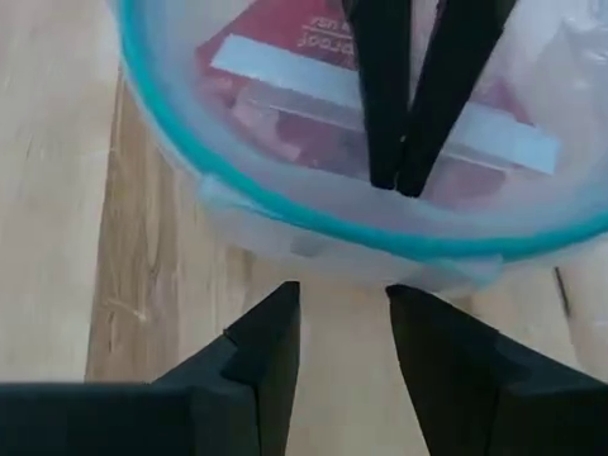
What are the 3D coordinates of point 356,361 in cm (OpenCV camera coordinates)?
(1.9, 4.7, 14.4)

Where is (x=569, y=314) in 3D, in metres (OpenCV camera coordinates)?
(0.101, 0.033, 0.152)

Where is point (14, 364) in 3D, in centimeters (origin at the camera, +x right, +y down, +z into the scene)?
(-9.9, 4.7, 14.1)

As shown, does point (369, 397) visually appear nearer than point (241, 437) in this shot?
No

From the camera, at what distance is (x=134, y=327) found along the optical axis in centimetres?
14.7

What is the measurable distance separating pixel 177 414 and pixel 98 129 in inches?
7.09

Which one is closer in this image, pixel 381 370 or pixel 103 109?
pixel 381 370

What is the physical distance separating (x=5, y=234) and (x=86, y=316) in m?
0.050

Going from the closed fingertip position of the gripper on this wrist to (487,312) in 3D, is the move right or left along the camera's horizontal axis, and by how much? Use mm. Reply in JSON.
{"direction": "right", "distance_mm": 56}

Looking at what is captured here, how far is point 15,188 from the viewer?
171 mm

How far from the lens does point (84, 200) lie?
0.554ft

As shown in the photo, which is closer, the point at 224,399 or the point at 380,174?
the point at 224,399

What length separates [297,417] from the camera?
135 mm

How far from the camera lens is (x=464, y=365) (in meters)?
0.067

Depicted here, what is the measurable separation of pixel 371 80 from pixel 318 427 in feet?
0.355

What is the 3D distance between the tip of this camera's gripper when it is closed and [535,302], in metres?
0.089

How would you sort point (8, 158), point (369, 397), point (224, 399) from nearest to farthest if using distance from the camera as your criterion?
point (224, 399), point (369, 397), point (8, 158)

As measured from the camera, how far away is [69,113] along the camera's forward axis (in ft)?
0.615

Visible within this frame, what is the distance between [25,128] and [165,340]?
0.118 metres

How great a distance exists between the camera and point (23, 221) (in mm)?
164

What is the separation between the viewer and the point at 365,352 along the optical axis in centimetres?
14.5

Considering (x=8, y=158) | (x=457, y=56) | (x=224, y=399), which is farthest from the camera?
(x=8, y=158)

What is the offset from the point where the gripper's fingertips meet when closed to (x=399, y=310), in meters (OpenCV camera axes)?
(0.010, 0.000, -0.011)

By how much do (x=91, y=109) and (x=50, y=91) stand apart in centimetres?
2.3

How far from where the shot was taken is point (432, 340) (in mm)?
79

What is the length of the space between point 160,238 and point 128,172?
3.5cm

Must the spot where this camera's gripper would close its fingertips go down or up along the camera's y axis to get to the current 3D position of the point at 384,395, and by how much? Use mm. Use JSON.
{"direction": "down", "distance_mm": 37}
